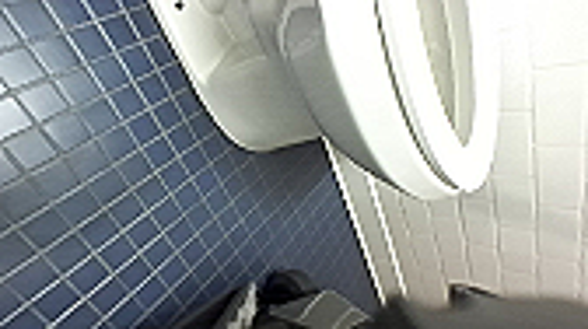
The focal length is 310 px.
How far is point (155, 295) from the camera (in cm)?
56.6
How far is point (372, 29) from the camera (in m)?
0.31
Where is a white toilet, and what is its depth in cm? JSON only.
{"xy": [365, 75], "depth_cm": 32.7}
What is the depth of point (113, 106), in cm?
51.3
